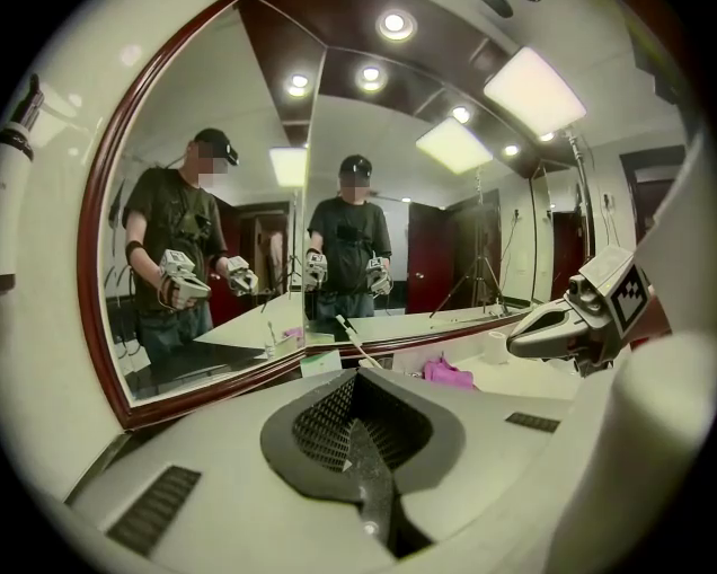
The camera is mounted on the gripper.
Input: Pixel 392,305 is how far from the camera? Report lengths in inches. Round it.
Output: 78 in
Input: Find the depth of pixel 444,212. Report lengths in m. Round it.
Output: 1.99 m
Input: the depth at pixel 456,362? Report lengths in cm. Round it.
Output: 53 cm
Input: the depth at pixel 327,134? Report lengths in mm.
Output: 1123 mm
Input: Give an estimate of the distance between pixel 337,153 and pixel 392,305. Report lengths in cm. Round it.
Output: 173 cm
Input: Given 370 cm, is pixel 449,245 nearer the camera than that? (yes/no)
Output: yes
